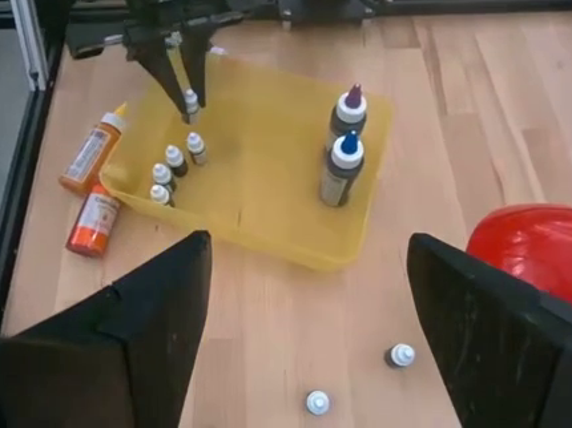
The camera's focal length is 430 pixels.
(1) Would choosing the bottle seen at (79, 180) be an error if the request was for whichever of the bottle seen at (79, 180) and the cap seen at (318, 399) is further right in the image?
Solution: yes
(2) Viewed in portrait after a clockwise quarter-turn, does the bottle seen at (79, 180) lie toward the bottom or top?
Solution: top
